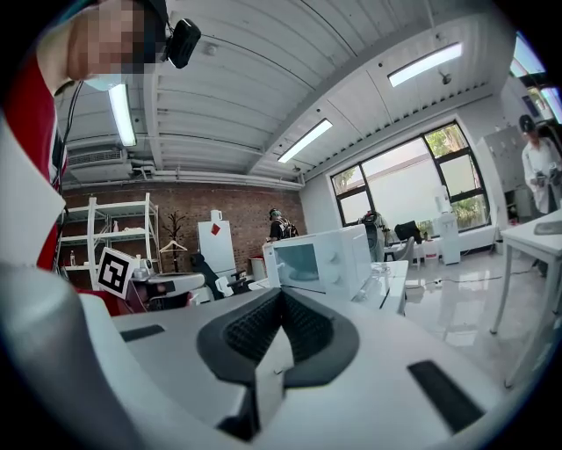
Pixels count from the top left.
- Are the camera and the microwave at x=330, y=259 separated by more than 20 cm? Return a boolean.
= True
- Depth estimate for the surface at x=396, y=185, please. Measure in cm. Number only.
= 233.1
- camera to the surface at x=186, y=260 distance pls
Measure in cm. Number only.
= 211.4
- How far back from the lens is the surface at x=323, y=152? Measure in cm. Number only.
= 287.2
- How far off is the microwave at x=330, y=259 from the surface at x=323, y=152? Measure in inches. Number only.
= 124.6
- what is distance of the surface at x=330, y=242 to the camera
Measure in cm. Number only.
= 41.7
